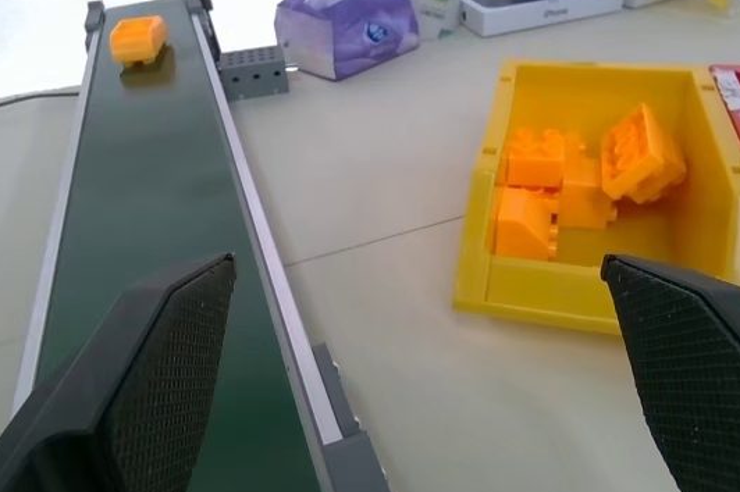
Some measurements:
Input: The block — how wide is it in reality (cm)?
Output: 4.4 centimeters
